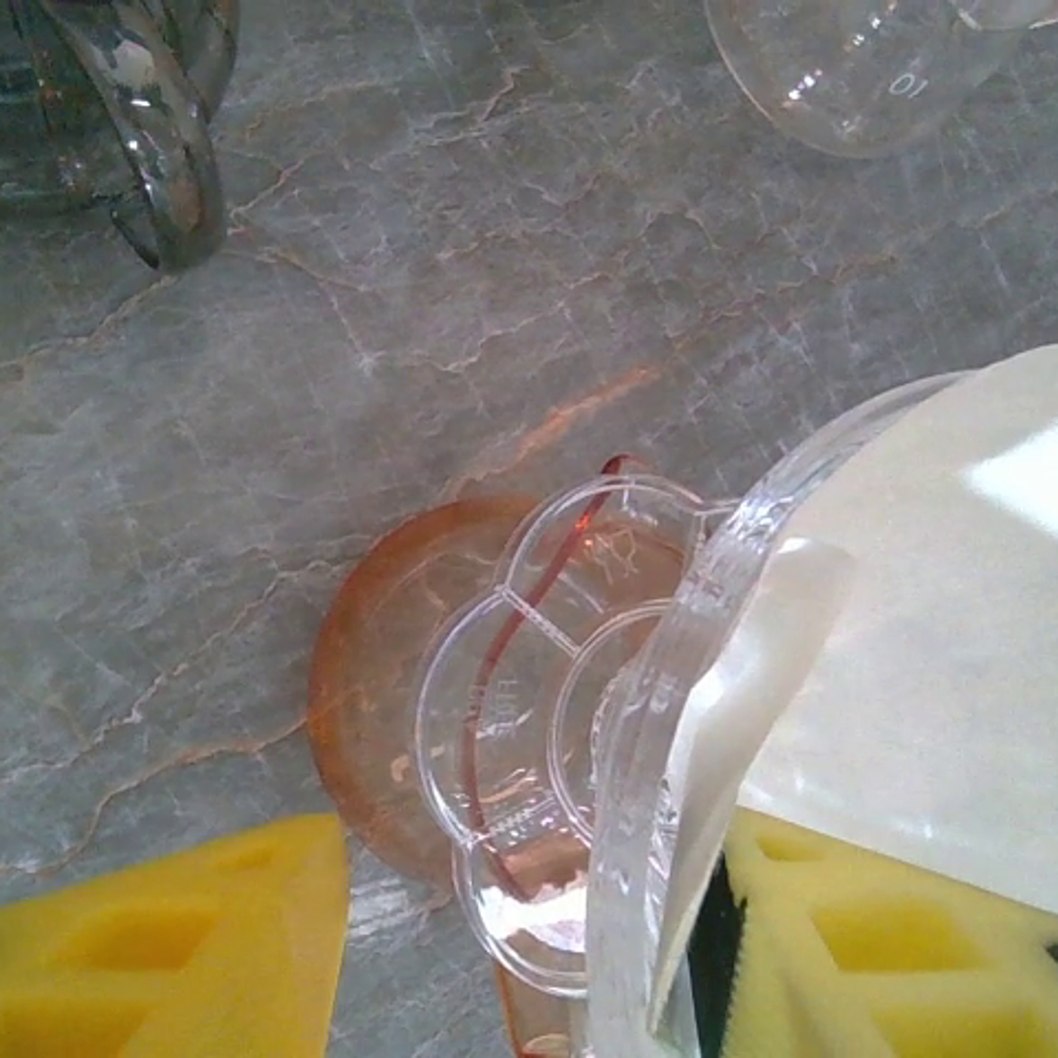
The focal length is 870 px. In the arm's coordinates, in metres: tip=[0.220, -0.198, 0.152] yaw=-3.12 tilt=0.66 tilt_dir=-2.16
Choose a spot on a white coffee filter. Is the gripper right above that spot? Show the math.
White coffee filter: at (999, 662)
Where the gripper would land: (299, 704)
Gap right in the picture ≈ 0.070 m
Gap up in the picture ≈ 0.017 m
Picture right, in the arm's axes = (cos(yaw), sin(yaw)) = (cos(-3.12), sin(-3.12)) = (-1.000, -0.022)
Picture up, in the arm's axes = (-sin(yaw), cos(yaw)) = (0.022, -1.000)
Move = gap right * picture right + gap up * picture up = 0.070 * (-1.000, -0.022) + 0.017 * (0.022, -1.000) = (-0.070, -0.019) m
New position = tip + move = (0.220, -0.198) + (-0.070, -0.019) = (0.150, -0.217) m
Distance to move = sqrt((-0.070)^2 + (-0.019)^2) = 0.073 m
Lined up (within 0.02 m)? 0.073 >= 0.02, so no
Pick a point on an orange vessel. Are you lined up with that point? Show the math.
Orange vessel: at (371, 706)
Where the gripper would land: (299, 704)
Gap right in the picture ≈ 0.019 m
Gap up in the picture ≈ -0.001 m
Picture right, in the arm's axes = (cos(yaw), sin(yaw)) = (cos(-3.12), sin(-3.12)) = (-1.000, -0.022)
Picture up, in the arm's axes = (-sin(yaw), cos(yaw)) = (0.022, -1.000)
Move = gap right * picture right + gap up * picture up = 0.019 * (-1.000, -0.022) + (-0.001) * (0.022, -1.000) = (-0.019, 0.001) m
New position = tip + move = (0.220, -0.198) + (-0.019, 0.001) = (0.201, -0.197) m
Distance to move = sqrt((-0.019)^2 + 0.001^2) = 0.019 m
Lined up (within 0.02 m)? 0.019 < 0.02, so yes
